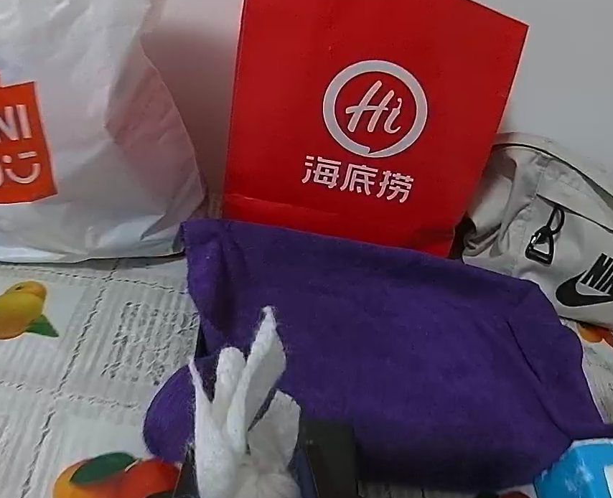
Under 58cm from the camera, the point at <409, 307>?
yes
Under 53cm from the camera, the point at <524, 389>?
yes
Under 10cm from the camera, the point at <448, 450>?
no
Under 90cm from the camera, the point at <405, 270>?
yes
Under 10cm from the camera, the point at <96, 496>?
no
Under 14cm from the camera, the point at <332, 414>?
no
